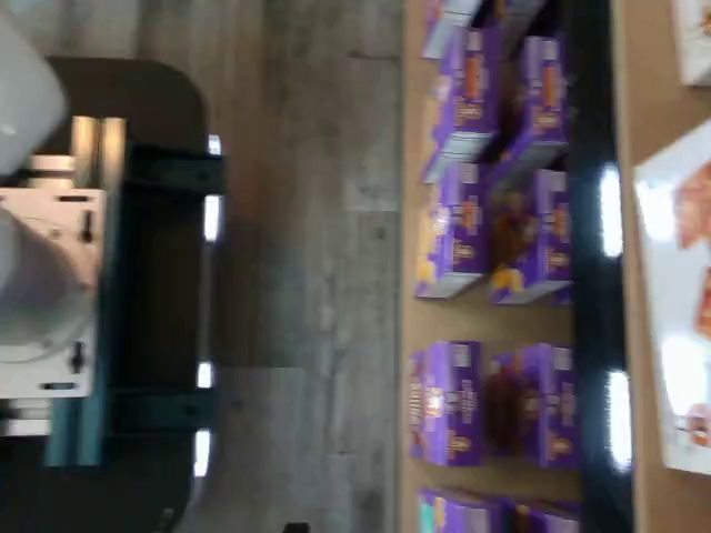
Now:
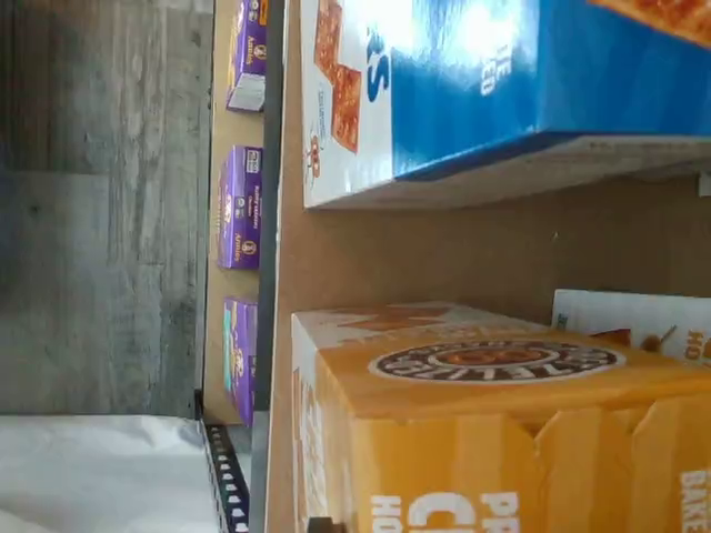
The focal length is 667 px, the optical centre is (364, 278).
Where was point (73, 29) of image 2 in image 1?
[273, 236]
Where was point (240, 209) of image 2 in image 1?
[450, 404]
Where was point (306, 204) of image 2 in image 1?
[669, 464]
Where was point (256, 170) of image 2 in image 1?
[466, 364]
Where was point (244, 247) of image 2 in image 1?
[456, 443]
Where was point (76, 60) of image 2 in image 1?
[275, 264]
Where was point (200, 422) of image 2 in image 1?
out of view
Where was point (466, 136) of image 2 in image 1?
out of view
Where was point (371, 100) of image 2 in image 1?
out of view
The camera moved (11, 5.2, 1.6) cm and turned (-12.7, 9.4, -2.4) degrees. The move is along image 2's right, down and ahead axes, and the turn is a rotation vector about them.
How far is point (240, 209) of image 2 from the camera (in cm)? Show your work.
In image 1: (450, 404)
Lens distortion: small
Without the rotation = (450, 404) rotated by (12.7, -9.4, 2.4) degrees = (337, 255)
Disparity in x = 337 - 240 = 97 px
Pixels from centre = 337 - 364 = -27 px
Depth = (focal length · move right - pixels from centre · move ahead) / disparity = (667 · 11 - (-27) · 1.6) / 97 = (7337 - (-43.2)) / 97 = 7380.2 / 97 = 76.1 cm
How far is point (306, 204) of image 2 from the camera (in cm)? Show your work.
In image 1: (669, 464)
Lens distortion: small
Without the rotation = (669, 464) rotated by (12.7, -9.4, 2.4) degrees = (532, 315)
Disparity in x = 532 - 306 = 226 px
Pixels from centre = 532 - 364 = 168 px
Depth = (focal length · move right - pixels from centre · move ahead) / disparity = (667 · 11 - 168 · 1.6) / 226 = (7337 - 268.8) / 226 = 7068.2 / 226 = 31.3 cm
